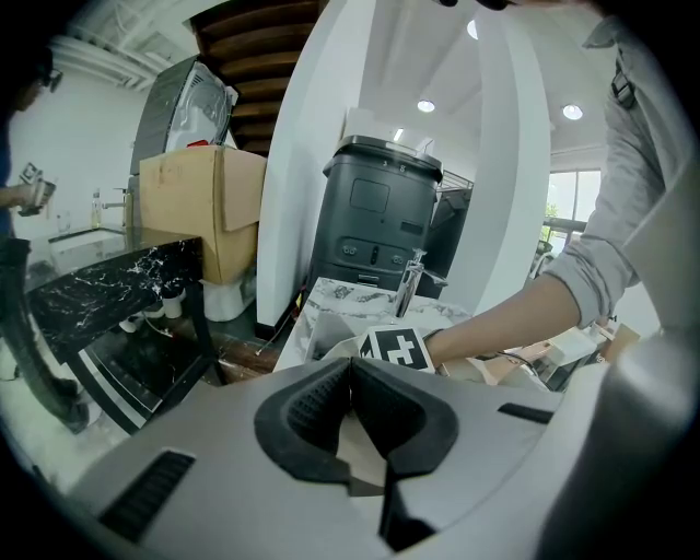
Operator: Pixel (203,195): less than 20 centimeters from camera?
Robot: No.
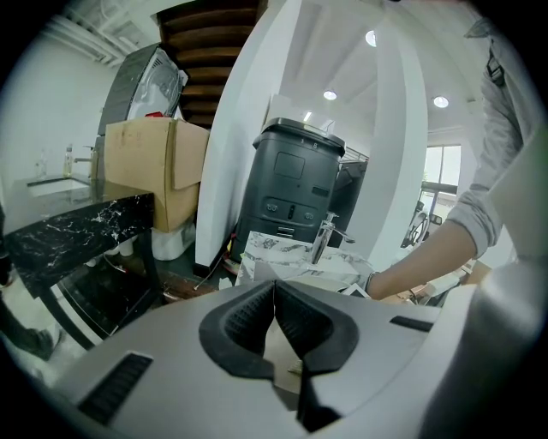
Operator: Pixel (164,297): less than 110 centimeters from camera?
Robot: Yes.
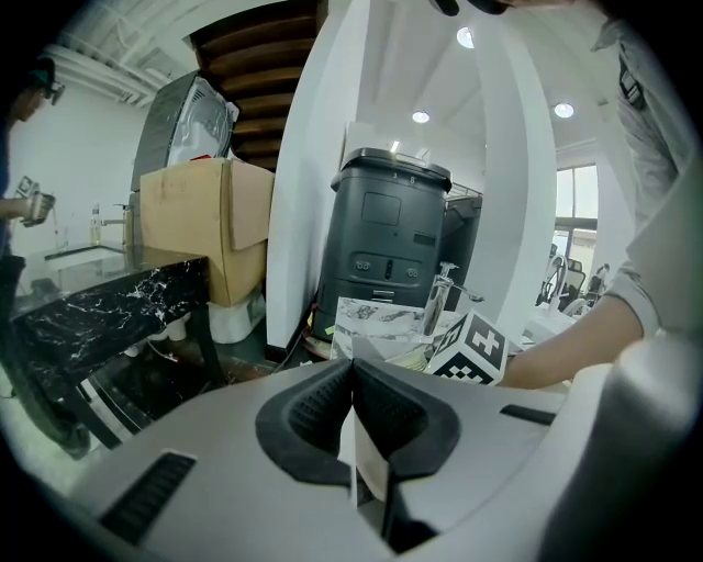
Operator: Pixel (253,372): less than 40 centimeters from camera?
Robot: No.
